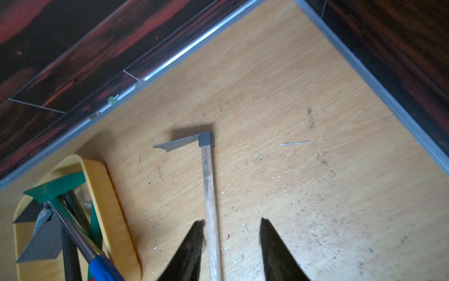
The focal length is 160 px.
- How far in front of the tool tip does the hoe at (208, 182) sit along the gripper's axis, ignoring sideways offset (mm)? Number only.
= 208
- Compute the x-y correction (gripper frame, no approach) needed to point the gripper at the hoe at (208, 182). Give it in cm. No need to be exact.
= 4 left, 15 down
